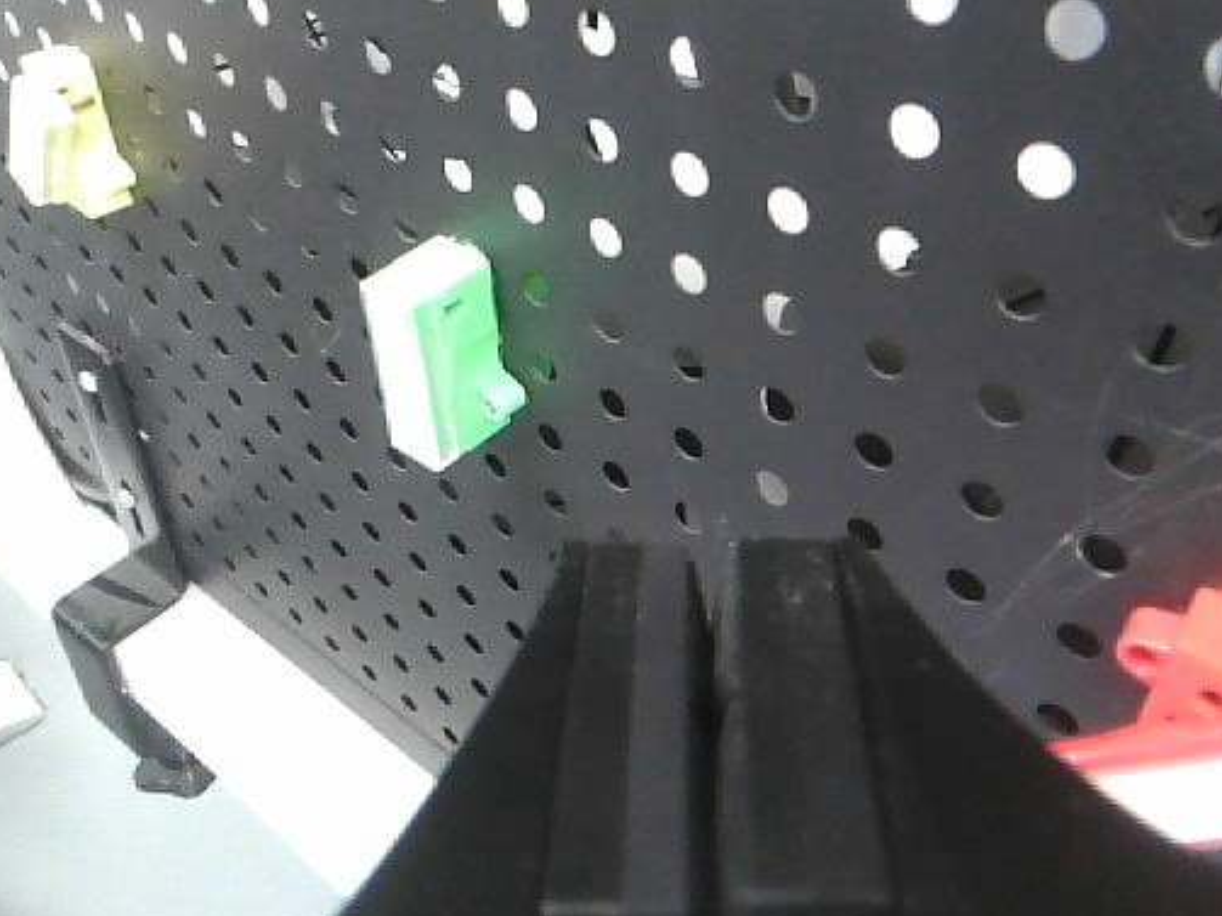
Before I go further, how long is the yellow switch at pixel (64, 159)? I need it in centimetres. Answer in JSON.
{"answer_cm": 3.7}
